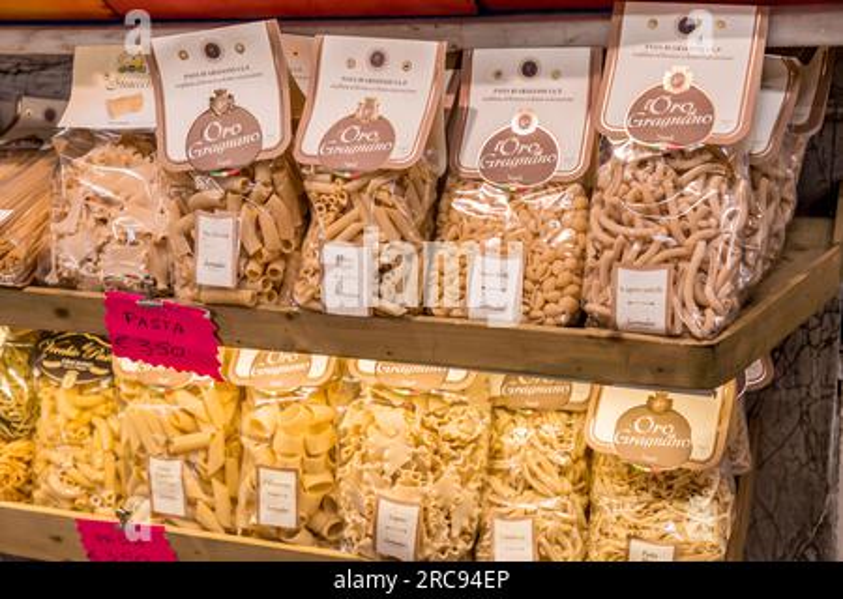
Q1. Depth estimate for the clear plastic pasta bag at (x=371, y=175), please.
[A] 93 centimetres [B] 32 centimetres [C] 157 centimetres [D] 55 centimetres
A1. [C]

Q2. What would a ruler say the price tag at (x=162, y=334) is, lengthwise?
[A] 20 centimetres [B] 33 centimetres [C] 13 centimetres
A2. [C]

Q3. Give your best guess for how wide the bag of pasta at (x=227, y=163) is.
[A] 6 centimetres [B] 12 centimetres
A3. [B]

Q4. In the real world, how wide is the clear plastic pasta bag at (x=371, y=175)?
[A] 13 centimetres [B] 26 centimetres
A4. [A]

